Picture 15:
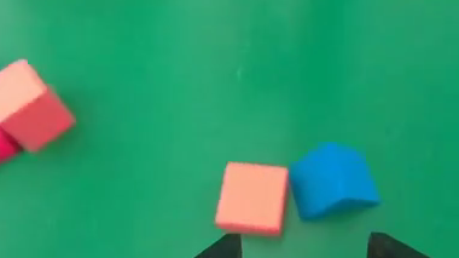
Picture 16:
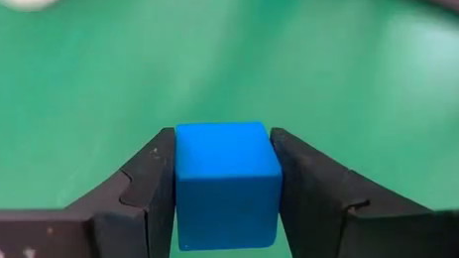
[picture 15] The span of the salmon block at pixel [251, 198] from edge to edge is three centimetres.
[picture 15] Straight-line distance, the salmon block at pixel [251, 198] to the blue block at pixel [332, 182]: four centimetres.
